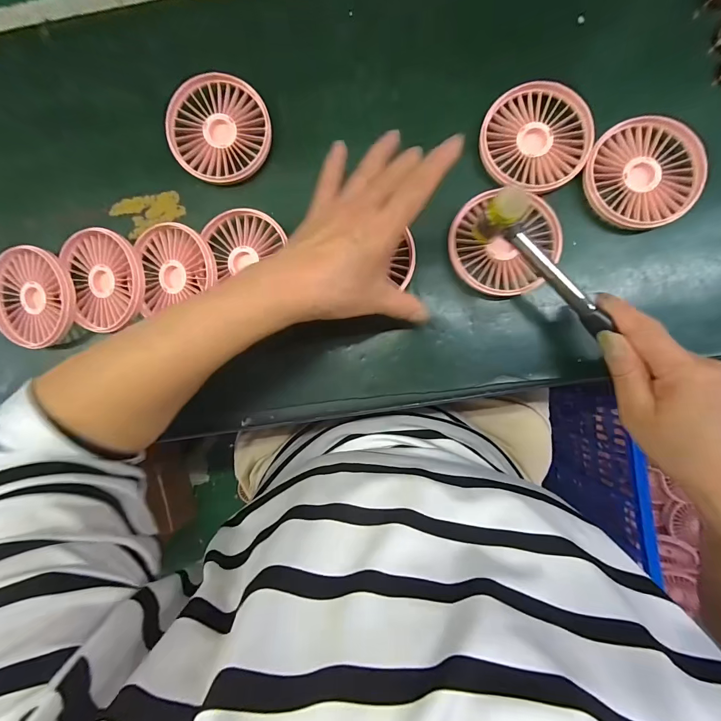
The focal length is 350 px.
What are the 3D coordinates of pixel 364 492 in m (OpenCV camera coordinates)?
(0.003, 0.086, 0.231)

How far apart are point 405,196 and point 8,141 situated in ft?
1.30

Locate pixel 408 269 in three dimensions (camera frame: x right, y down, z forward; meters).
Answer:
(0.041, -0.078, 0.300)

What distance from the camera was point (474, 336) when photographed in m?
0.30

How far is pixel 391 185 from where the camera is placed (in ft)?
0.79

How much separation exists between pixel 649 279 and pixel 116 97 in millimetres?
497

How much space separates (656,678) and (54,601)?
28.1 centimetres

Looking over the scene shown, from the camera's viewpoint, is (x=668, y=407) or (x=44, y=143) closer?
(x=668, y=407)

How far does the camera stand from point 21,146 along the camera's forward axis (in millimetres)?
338

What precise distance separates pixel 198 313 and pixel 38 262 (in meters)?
0.22

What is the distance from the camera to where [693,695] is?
16.3 cm

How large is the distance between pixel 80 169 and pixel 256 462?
1.200ft

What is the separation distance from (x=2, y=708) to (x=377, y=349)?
10.64 inches

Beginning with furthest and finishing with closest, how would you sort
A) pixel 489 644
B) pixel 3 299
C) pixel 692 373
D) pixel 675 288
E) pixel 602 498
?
pixel 602 498
pixel 3 299
pixel 675 288
pixel 692 373
pixel 489 644

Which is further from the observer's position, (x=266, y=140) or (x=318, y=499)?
(x=266, y=140)

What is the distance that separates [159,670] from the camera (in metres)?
0.15

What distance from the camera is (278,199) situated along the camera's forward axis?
321mm

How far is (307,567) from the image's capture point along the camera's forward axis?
18.0 cm

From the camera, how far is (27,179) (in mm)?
335

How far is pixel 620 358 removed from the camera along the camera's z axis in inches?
9.67

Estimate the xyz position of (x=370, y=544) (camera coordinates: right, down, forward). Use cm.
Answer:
(0.5, 10.4, 19.8)

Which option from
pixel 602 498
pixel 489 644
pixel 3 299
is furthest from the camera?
pixel 602 498

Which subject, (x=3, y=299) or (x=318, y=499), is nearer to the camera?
(x=318, y=499)
